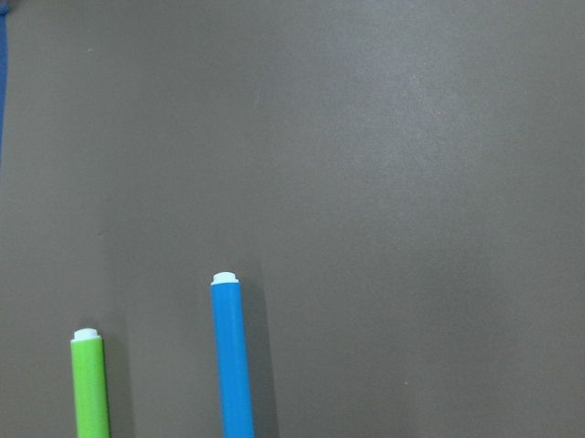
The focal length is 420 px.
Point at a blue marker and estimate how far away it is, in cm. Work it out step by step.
Location: (226, 298)
Endpoints: (218, 356), (245, 354)
Size in pixels = sqrt((245 - 218)^2 + (356 - 354)^2) = 27 px
True size: about 1.4 cm
Distance from the camera = focal length * true size / size in pixels = 420 * 1.4 / 27 = 21.8 cm
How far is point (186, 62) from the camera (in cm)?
27.5
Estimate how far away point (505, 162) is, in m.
0.233
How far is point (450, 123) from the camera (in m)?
0.243
